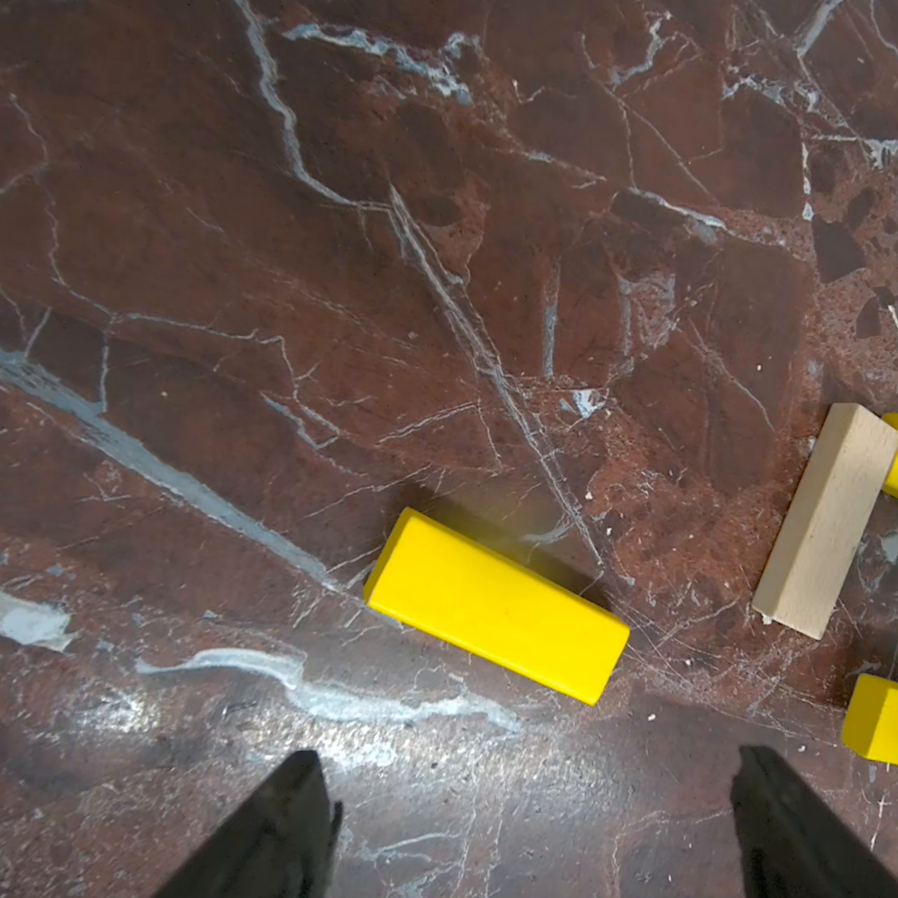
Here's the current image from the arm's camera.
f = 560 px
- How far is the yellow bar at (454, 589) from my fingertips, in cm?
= 9.0
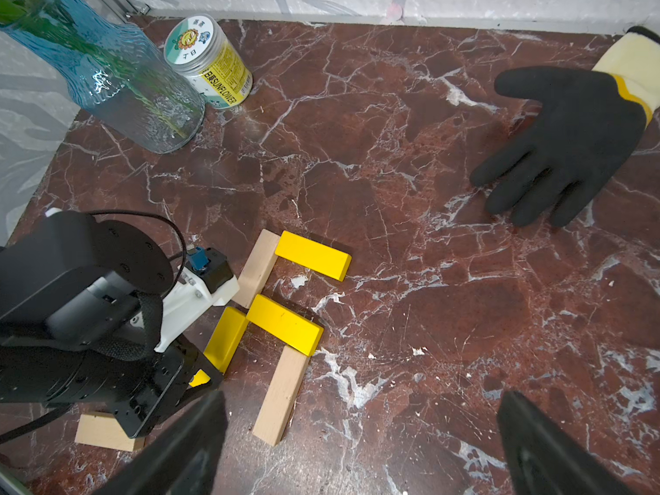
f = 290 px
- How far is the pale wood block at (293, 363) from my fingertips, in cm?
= 25.2
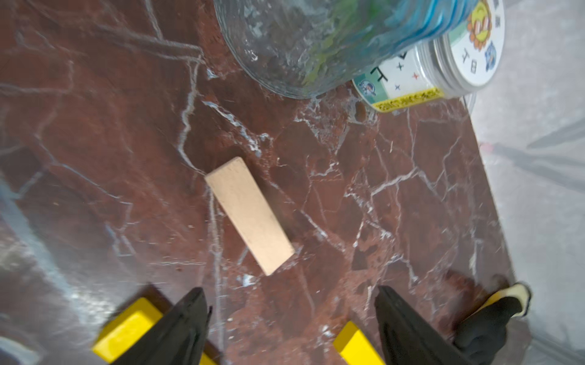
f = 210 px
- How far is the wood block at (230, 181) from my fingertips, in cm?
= 8.6
